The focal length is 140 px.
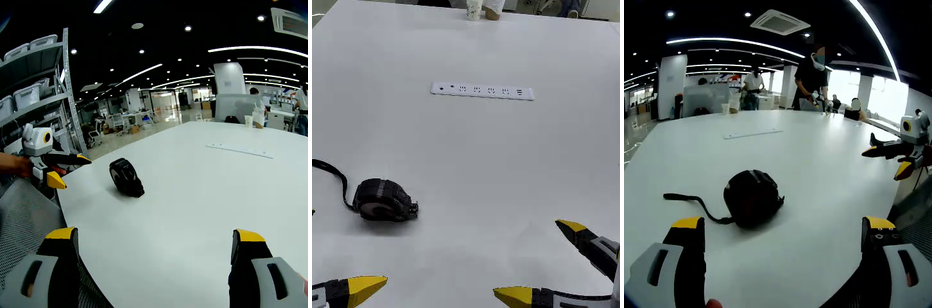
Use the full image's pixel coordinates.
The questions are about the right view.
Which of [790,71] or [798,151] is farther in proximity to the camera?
[790,71]

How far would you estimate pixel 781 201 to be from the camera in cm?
25.4

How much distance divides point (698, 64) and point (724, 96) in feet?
19.659

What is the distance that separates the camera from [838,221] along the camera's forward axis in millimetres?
223

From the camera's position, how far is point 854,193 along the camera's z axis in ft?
0.980

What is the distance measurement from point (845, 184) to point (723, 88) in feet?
3.842

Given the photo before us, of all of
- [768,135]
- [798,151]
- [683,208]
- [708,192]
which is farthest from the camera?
[768,135]

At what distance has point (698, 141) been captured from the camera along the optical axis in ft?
1.634

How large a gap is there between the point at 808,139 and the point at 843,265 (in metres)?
0.547

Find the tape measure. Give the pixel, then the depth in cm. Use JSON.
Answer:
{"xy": [751, 198], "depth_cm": 17.9}

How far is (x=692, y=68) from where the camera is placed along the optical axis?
15.177 ft

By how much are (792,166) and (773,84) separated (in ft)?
21.962

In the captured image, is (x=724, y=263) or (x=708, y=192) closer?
(x=724, y=263)

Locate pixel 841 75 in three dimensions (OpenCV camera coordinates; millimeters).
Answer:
(2794, -3611, 4909)

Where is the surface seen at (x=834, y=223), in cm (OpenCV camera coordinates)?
(10.8, 13.4, 22.1)

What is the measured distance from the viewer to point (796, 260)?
6.18 inches

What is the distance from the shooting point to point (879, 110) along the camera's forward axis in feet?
13.124

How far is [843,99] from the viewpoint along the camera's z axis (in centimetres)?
512.7
